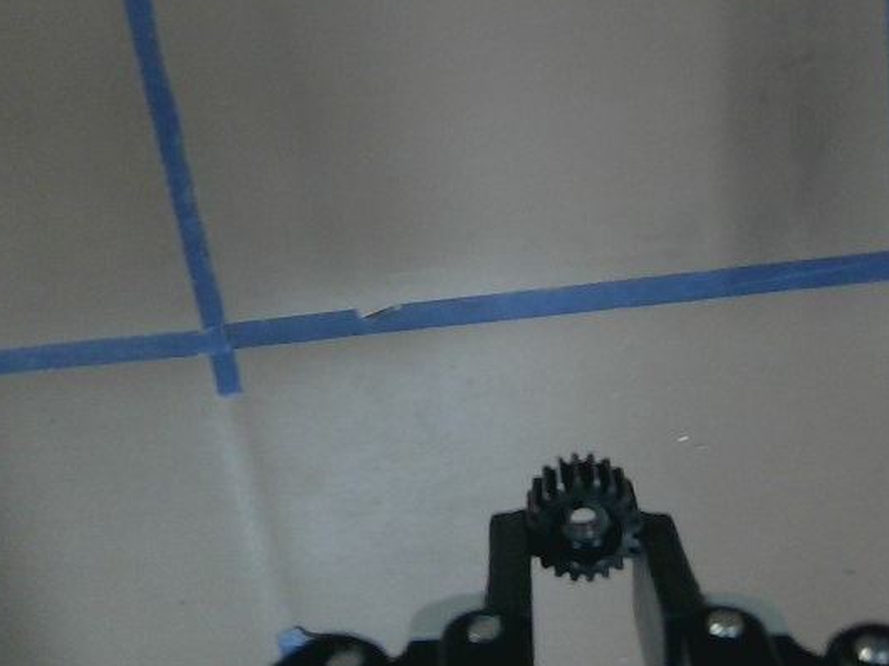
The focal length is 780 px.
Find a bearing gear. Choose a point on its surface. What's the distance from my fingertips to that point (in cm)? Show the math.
Where the fingertips would meet: at (580, 562), depth ≈ 16.0 cm
Bearing gear: at (584, 520), depth ≈ 15.4 cm
Ahead = object depth - fingertip depth = 15.4 - 16.0 = -0.6 cm
Right of the fingertips ≈ 0.0 cm
Down from the fingertips ≈ -1.0 cm
Distance = √(ahead² + right² + down²) = √((-0.6)² + 0.0² + (-1.0)²) = 1.2 cm
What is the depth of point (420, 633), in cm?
29.6
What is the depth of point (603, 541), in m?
0.151
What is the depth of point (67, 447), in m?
0.307
